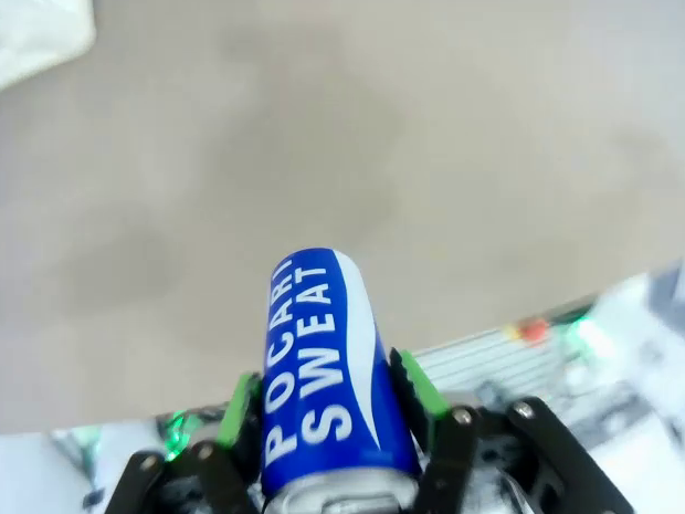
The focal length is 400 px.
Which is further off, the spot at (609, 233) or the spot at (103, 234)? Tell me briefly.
The spot at (609, 233).
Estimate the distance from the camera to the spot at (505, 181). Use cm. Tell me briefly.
Roughly 32.4 cm.
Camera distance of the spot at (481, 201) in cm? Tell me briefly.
Roughly 32.9 cm.
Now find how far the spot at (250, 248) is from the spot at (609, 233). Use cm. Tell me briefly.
Looks like 37.9 cm.
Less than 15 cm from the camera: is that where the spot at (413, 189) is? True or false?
False
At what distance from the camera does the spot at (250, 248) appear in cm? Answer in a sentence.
The spot at (250, 248) sits about 30.7 cm away.
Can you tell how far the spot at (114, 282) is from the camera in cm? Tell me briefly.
Around 29.4 cm.
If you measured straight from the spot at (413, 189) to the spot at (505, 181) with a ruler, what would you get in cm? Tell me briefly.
About 8.7 cm, straight-line.
